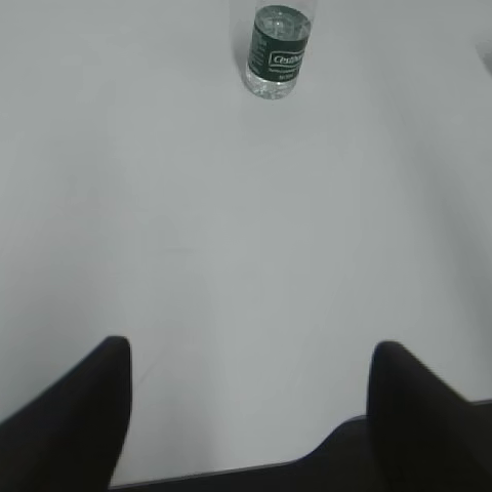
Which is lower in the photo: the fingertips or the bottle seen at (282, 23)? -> the fingertips
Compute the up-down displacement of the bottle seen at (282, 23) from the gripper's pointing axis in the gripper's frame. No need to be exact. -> 8cm up
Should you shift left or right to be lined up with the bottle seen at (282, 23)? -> right
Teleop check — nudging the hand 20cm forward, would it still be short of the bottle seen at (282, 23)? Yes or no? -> yes
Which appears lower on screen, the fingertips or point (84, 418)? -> point (84, 418)
